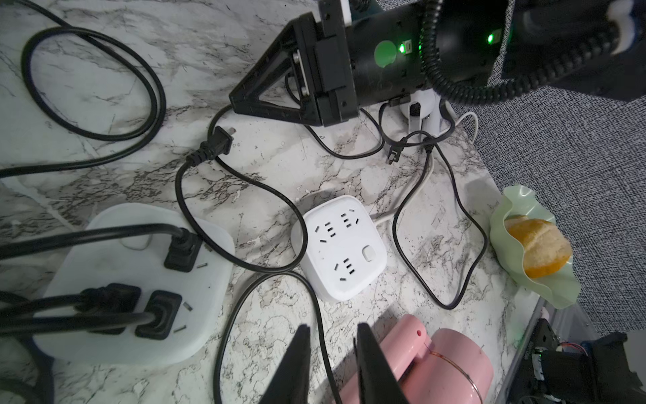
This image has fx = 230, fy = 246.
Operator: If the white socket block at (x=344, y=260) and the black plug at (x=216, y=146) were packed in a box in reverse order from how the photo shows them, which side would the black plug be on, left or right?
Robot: right
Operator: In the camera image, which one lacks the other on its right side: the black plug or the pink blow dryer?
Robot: the pink blow dryer
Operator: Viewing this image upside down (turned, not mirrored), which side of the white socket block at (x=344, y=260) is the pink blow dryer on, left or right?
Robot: left
